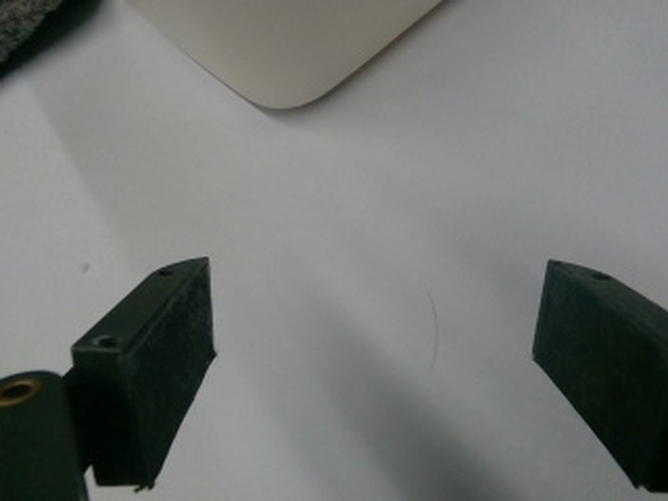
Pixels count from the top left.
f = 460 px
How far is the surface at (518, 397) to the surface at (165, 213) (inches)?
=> 6.7 in.
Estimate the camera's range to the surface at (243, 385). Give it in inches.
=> 6.4 in.
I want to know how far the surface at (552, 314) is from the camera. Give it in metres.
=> 0.094 m.
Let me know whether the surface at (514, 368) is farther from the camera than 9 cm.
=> Yes.
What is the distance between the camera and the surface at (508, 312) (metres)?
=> 0.148 m.
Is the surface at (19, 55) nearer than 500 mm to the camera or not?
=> Yes.
